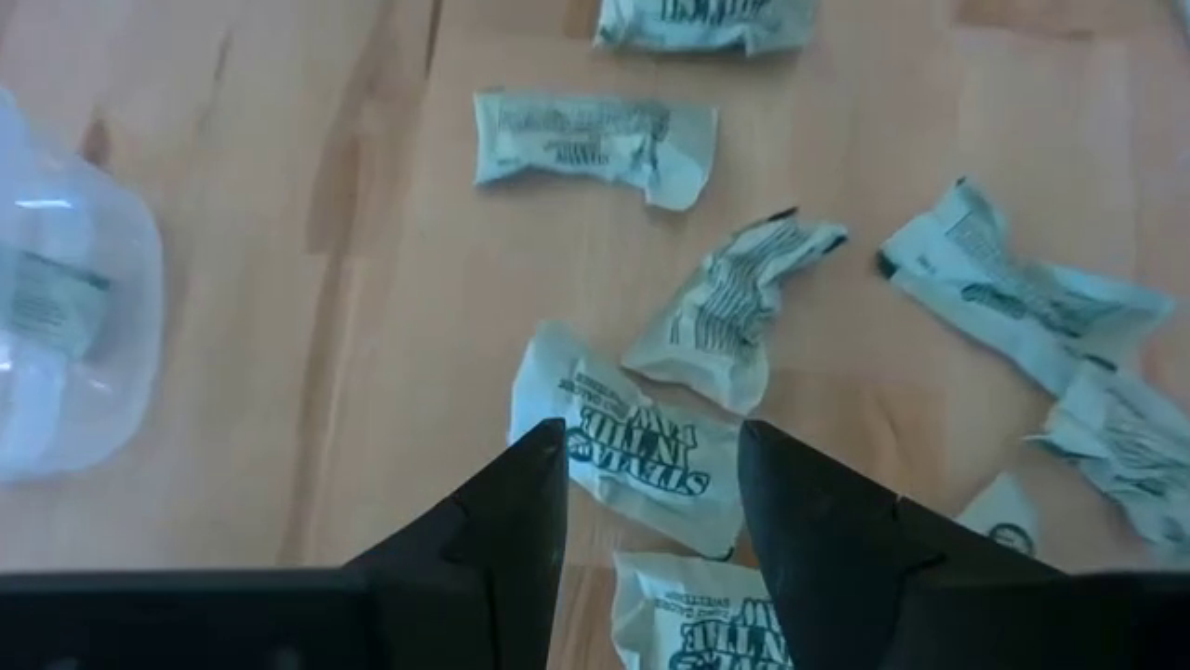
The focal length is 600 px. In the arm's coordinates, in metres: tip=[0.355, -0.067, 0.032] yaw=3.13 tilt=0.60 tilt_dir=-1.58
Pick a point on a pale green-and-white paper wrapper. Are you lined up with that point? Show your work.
Pale green-and-white paper wrapper: at (651, 453)
Where the gripper would land if lowered straight down: (648, 453)
Error right in the image ≈ 0.000 m
Error up in the image ≈ 0.000 m
Image right, in the arm's axes = (cos(yaw), sin(yaw)) = (cos(3.13), sin(3.13)) = (-1.000, 0.012)
Image up, in the arm's axes = (-sin(yaw), cos(yaw)) = (-0.012, -1.000)
Move = error right · image right + error up · image up = 0.000 · (-1.000, 0.012) + 0.000 · (-0.012, -1.000) = (0.000, 0.000) m
New position = tip + move = (0.355, -0.067) + (0.000, 0.000) = (0.355, -0.067) m
Length of the move = √(0.000² + 0.000²) = 0.000 m
Lined up (within 0.02 m)? 0.000 < 0.02, so yes
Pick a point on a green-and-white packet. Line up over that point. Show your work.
Green-and-white packet: at (638, 142)
Where the gripper would land if lowered straight down: (648, 453)
Error right in the image ≈ -0.002 m
Error up in the image ≈ 0.069 m
Image right, in the arm's axes = (cos(yaw), sin(yaw)) = (cos(3.13), sin(3.13)) = (-1.000, 0.012)
Image up, in the arm's axes = (-sin(yaw), cos(yaw)) = (-0.012, -1.000)
Move = error right · image right + error up · image up = -0.002 · (-1.000, 0.012) + 0.069 · (-0.012, -1.000) = (0.001, -0.069) m
New position = tip + move = (0.355, -0.067) + (0.001, -0.069) = (0.356, -0.136) m
Length of the move = √(0.001² + (-0.069)²) = 0.069 m
Lined up already (within 0.02 m)? 0.069 ≥ 0.02, so no
